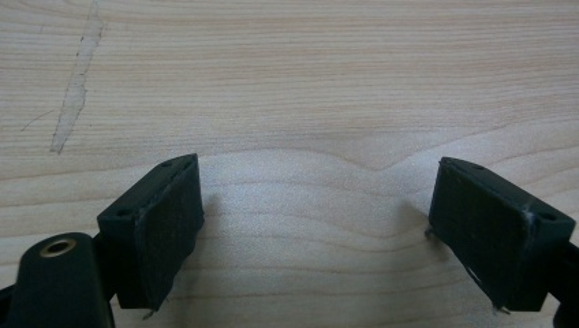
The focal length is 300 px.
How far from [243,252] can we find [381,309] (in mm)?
45

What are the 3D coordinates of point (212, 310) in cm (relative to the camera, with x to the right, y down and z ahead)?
(-2.2, 4.3, 8.7)

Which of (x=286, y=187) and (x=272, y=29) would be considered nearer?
(x=286, y=187)

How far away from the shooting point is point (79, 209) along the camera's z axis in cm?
10.1

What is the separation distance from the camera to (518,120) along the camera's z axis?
118mm

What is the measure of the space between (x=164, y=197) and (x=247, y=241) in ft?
0.12

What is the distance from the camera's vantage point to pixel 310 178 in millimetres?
106

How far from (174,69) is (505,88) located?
0.472ft

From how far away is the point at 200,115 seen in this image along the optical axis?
0.12 metres

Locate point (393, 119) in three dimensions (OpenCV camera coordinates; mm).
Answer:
(42, -18, 118)

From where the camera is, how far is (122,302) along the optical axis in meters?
0.07

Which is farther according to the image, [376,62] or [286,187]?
[376,62]

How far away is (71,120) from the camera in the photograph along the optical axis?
0.12 m

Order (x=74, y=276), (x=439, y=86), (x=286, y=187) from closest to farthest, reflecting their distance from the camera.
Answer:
(x=74, y=276) < (x=286, y=187) < (x=439, y=86)

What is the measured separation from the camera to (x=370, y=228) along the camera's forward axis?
0.10 m

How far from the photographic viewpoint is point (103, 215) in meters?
0.06

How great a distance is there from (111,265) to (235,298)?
0.04 meters
